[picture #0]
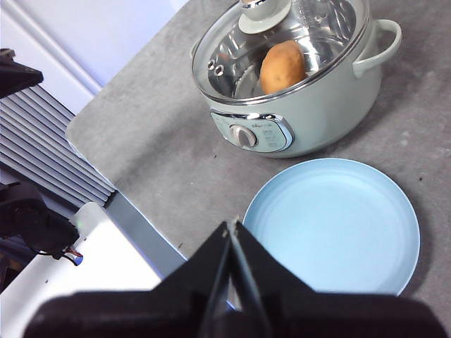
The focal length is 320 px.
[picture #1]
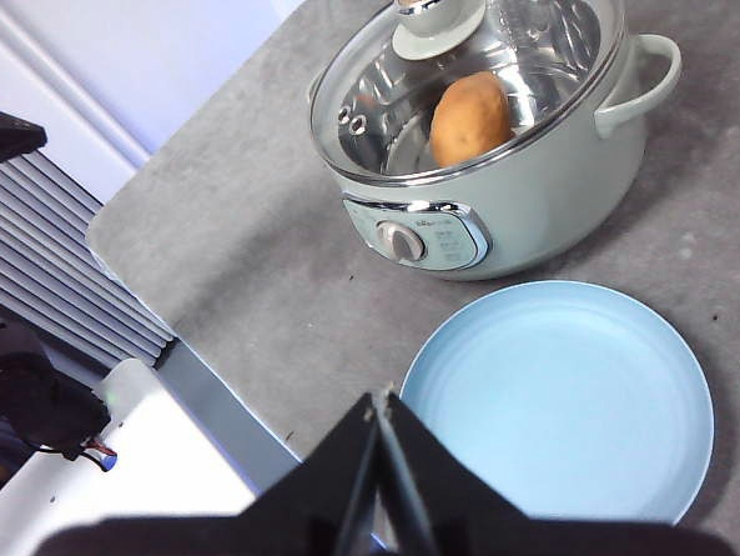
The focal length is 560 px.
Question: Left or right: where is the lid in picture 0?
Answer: right

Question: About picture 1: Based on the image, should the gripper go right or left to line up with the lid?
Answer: right

